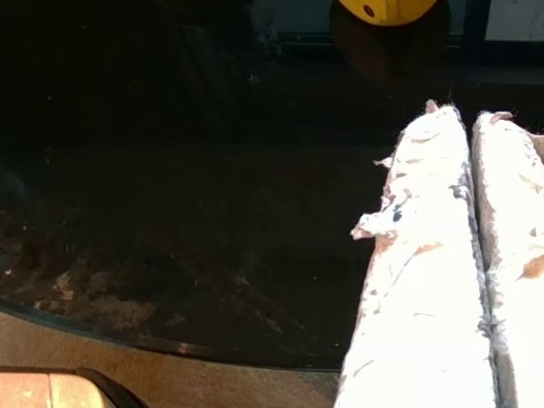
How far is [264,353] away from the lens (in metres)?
0.27

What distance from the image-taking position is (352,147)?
11.85 inches

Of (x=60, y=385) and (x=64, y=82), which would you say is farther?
(x=60, y=385)

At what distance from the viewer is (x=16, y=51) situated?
14.03 inches

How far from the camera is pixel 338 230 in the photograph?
286 mm

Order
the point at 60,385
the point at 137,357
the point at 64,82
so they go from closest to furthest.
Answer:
the point at 64,82 < the point at 60,385 < the point at 137,357

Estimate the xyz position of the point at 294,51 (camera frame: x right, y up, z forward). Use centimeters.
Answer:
(1.2, 7.5, 32.8)

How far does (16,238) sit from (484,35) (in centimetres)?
23.2

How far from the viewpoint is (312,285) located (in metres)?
0.28

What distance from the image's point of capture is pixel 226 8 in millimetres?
346

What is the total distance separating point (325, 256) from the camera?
283 mm

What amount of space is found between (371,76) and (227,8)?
8.5 cm

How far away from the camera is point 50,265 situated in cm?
30.4

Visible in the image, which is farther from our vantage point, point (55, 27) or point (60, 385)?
point (60, 385)

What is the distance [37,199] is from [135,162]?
4.4cm

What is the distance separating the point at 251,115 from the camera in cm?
31.8

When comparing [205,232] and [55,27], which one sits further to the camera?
[55,27]

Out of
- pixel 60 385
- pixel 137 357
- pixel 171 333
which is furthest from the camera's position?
pixel 137 357

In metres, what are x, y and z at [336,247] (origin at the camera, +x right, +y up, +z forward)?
(0.028, -0.018, 0.284)

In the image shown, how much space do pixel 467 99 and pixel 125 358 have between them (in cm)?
55.1

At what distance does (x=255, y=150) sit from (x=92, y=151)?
7.5cm

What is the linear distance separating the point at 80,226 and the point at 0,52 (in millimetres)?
110

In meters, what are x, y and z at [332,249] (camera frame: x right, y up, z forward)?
(0.026, -0.019, 0.284)
